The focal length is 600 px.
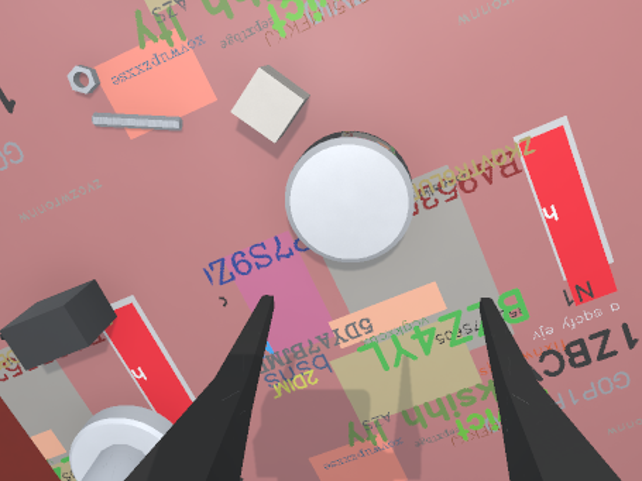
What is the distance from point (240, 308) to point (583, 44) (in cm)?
30.2

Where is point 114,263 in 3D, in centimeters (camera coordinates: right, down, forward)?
(-15.1, 1.7, 46.0)

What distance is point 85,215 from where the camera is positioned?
1.478 ft

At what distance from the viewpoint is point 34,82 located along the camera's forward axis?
0.423 metres

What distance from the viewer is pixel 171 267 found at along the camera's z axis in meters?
0.457

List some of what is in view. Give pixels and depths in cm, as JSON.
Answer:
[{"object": "nut", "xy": [76, 82], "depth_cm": 41.5}, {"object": "cube", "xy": [270, 103], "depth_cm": 37.8}, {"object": "can", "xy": [350, 196], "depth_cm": 39.0}, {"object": "block", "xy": [59, 325], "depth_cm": 42.7}]

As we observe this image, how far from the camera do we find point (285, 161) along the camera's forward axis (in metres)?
0.423

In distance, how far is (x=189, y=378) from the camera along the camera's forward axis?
1.597 feet

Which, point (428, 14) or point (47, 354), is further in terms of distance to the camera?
point (47, 354)

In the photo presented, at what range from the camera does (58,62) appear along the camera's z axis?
0.417 metres

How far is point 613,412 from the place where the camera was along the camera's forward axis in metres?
0.461

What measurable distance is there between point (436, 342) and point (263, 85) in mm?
227

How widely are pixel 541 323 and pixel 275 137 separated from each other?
0.239 m

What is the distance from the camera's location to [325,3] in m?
0.387

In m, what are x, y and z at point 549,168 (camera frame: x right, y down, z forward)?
(0.157, -0.050, 0.405)

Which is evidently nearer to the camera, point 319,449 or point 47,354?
point 47,354

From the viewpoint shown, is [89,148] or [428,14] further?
[89,148]

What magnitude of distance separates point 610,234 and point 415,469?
245 millimetres
